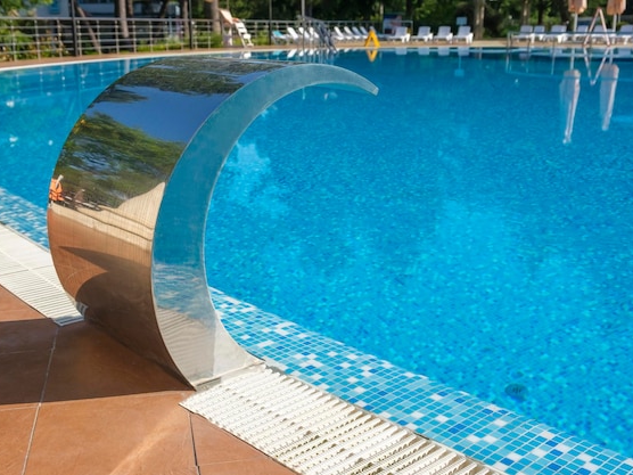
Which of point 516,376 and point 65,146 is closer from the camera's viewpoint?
point 65,146

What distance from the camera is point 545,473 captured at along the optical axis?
99.5 inches

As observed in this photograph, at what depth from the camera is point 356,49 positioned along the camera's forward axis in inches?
1168

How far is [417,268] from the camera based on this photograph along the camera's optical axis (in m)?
5.28

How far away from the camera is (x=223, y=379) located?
9.40ft

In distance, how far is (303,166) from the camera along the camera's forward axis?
28.2 feet

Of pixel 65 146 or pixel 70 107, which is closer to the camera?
pixel 65 146

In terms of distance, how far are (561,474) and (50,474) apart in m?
1.69

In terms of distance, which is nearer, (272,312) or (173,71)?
(173,71)

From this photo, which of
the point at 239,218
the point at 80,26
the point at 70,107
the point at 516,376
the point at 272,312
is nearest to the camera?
the point at 516,376

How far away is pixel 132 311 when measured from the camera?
2687 mm

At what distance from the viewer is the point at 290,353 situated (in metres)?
3.53

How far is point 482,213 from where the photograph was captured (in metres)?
6.62

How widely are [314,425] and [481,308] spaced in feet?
7.35

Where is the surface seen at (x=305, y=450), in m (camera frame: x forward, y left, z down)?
(2.39, 0.04, 0.70)

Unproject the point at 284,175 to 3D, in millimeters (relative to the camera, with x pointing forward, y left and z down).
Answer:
(8159, 364, -689)

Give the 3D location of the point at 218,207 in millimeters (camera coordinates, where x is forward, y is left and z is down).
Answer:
(6847, 928, -279)

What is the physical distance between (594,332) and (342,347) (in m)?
1.56

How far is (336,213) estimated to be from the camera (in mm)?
6649

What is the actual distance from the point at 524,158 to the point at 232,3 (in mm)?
44956

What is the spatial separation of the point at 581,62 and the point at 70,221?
2192 cm

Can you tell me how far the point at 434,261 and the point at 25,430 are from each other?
353 cm

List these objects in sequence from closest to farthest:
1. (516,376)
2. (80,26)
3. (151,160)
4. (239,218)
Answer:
(151,160), (516,376), (239,218), (80,26)
